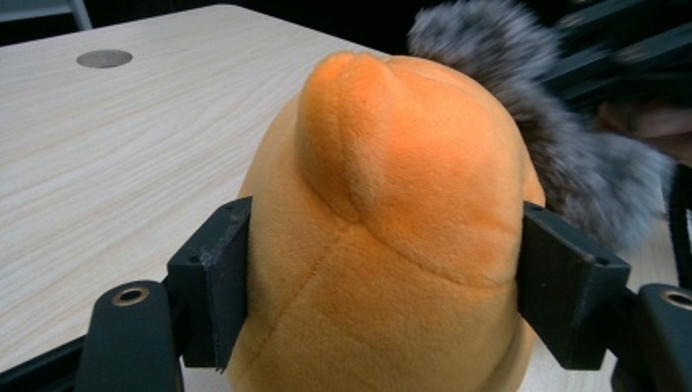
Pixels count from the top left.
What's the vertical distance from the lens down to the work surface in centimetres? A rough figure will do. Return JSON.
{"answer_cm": 16}
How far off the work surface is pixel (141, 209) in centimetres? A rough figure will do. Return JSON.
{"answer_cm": 0}
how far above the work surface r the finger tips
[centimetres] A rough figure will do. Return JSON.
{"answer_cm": 8}
